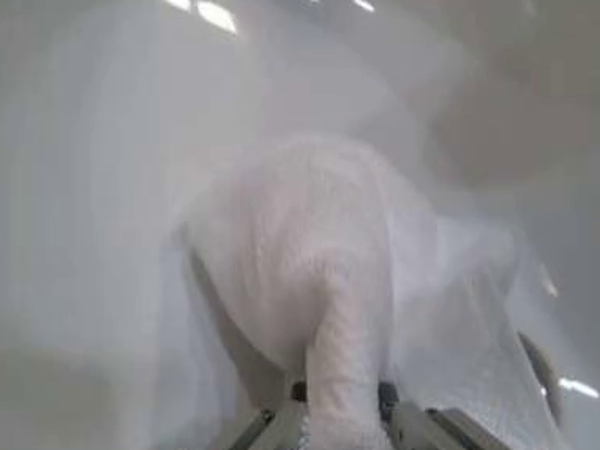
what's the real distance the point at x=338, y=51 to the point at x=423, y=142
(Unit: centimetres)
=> 7.0 cm
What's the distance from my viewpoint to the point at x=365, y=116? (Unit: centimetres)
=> 32.5 cm
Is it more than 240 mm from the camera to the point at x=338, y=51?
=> Yes
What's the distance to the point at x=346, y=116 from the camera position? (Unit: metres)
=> 0.322 m
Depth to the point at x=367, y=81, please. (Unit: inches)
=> 12.9 in
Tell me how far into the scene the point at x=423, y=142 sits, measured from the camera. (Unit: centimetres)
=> 33.0 cm
